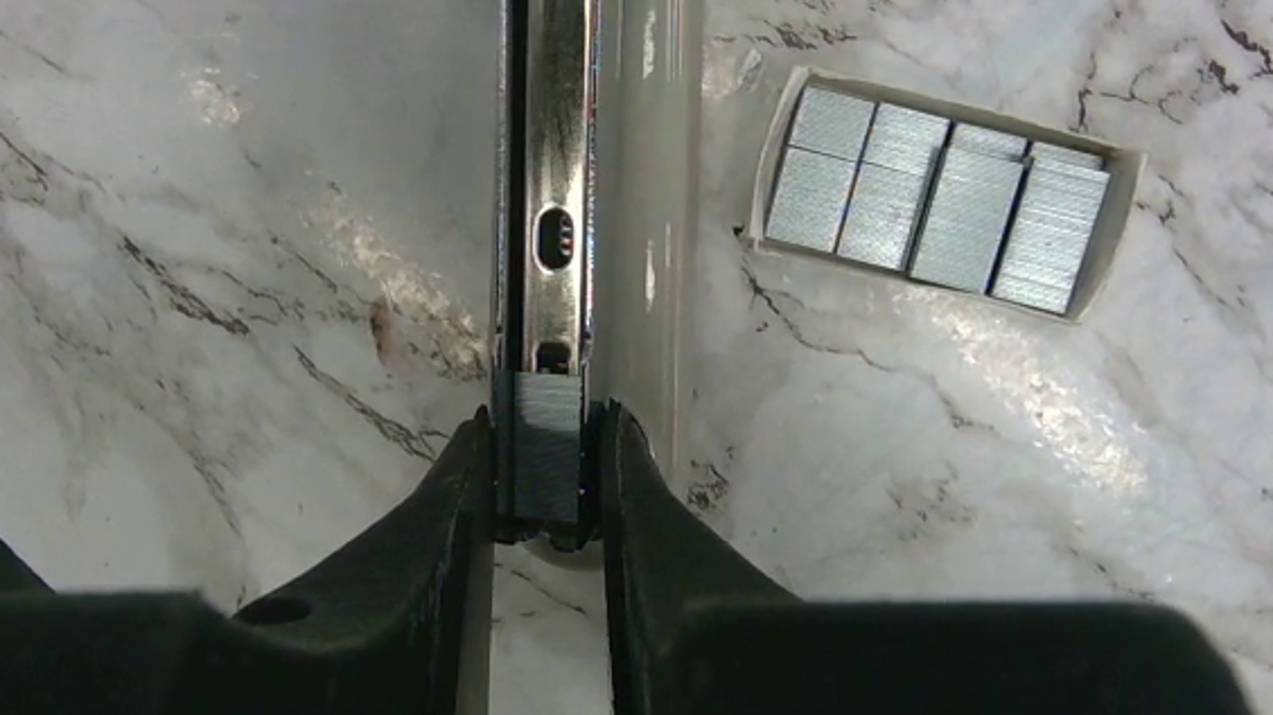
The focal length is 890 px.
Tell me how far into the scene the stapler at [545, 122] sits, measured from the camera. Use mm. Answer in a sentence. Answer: In this image, the depth of the stapler at [545, 122] is roughly 136 mm.
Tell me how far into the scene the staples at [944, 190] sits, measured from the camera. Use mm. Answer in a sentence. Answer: In this image, the depth of the staples at [944, 190] is roughly 146 mm.
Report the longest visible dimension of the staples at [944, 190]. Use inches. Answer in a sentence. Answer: The real-world length of the staples at [944, 190] comes to approximately 0.9 in.
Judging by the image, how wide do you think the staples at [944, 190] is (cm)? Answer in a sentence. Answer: The estimated width of the staples at [944, 190] is 1.2 cm.
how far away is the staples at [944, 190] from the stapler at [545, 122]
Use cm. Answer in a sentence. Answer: From the stapler at [545, 122] to the staples at [944, 190] it is 6.7 cm.
